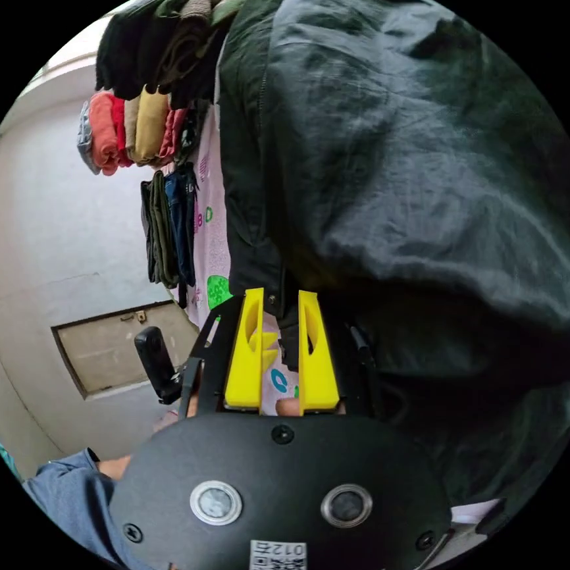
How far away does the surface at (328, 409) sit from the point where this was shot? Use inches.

2.3 inches.

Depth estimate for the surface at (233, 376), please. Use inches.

2.6 inches.

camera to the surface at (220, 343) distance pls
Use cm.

7.7 centimeters.

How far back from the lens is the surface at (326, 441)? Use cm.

4.1 centimeters.

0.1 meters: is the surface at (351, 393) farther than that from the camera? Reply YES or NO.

NO.

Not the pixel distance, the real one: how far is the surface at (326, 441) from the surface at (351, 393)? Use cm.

2.4 centimeters.

